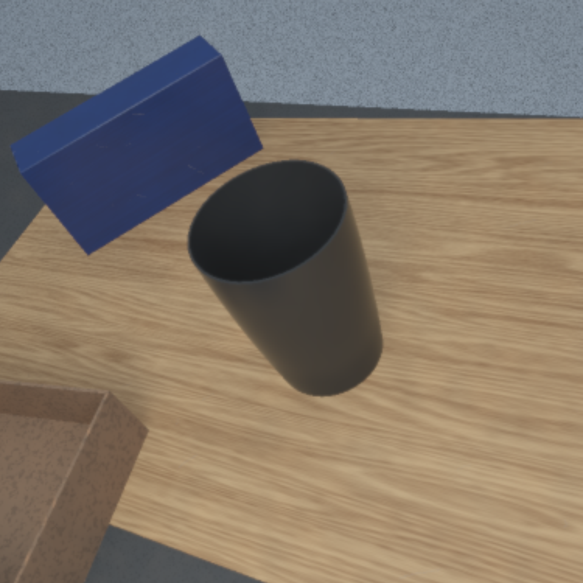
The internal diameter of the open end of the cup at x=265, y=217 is 8.0 cm.
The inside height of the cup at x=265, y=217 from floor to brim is 11.2 cm.
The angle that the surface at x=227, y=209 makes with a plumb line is 1 degree.
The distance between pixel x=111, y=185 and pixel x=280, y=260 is 18.7 cm.
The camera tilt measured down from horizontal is 46 degrees.
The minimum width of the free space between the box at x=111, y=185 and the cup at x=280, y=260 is 17.2 cm.
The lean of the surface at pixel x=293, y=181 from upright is 1 degree.
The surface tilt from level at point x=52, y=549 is 90 degrees.
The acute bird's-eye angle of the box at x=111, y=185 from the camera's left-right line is 28 degrees.
